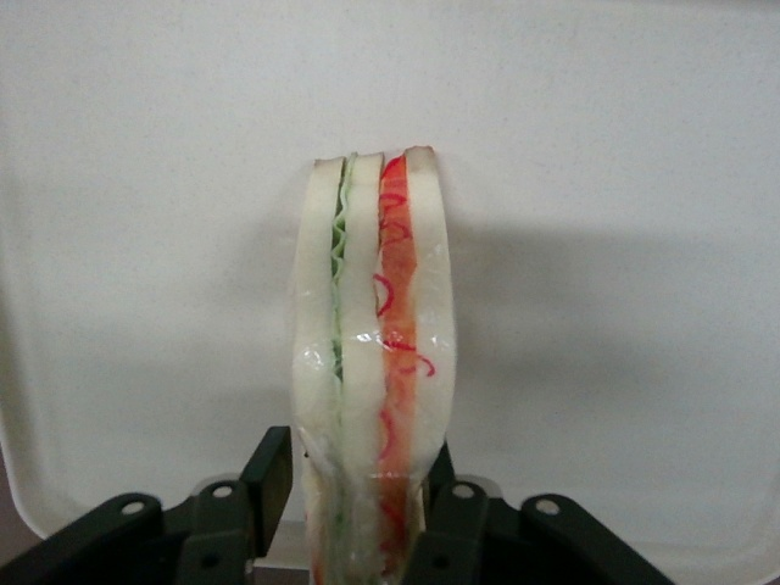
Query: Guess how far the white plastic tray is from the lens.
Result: 18.4 cm
